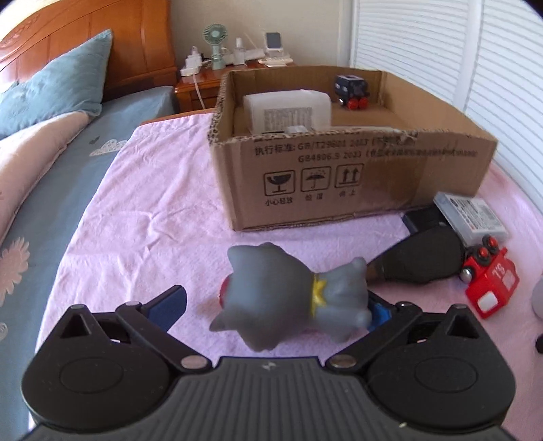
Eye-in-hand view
Camera-to-cardboard box at column 339, row 183 range?
about 16.6 centimetres
How much extra depth does the spot at column 414, row 222 have over the spot at column 429, row 321?
about 10.3 centimetres
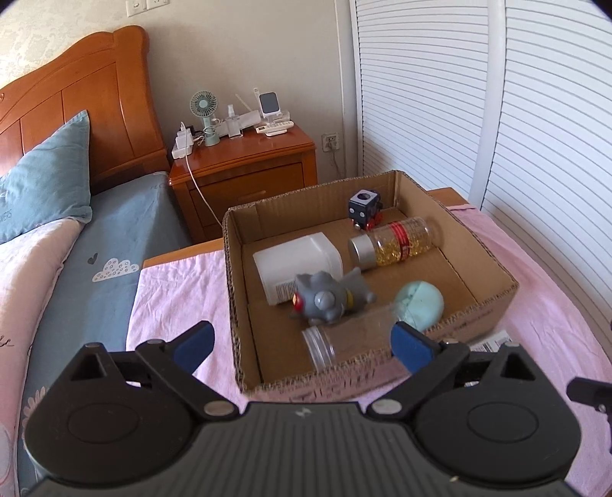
Camera-to-cardboard box at column 477, row 244 range?
about 25.0 centimetres
How much extra depth does the spot at column 347, row 122 have over the spot at column 327, row 364?
about 102.6 centimetres
